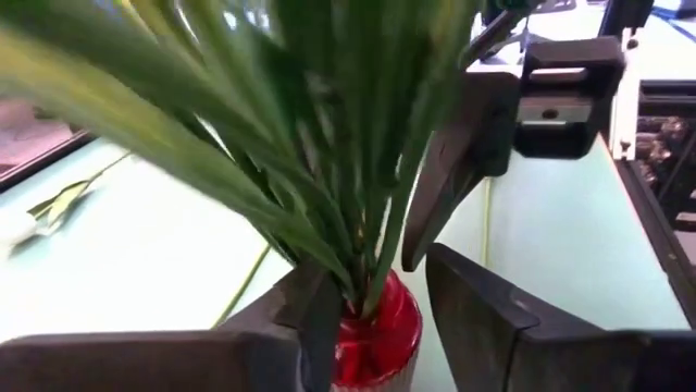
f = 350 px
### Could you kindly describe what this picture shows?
The picture shows a close view from a robot's gripper of a bunch of green stems standing in a red container on a pale table, with another dark robotic gripper or arm beside them.

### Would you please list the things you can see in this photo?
I can see green stems in a red container, dark gripper fingers, another dark robotic gripper or arm, a pale tabletop, and a white flower with a green stem lying on the left.

### Could you work out the distance between the stems @ (x=359, y=218) and pixel (x=189, y=147)? [mm]
Straight line: 43 mm.

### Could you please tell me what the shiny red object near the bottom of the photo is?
It looks like a red vase or cup holding the green stems.

### I want to know how far pixel (x=669, y=188) is from pixel (x=198, y=168). [mm]
About 630 mm apart.

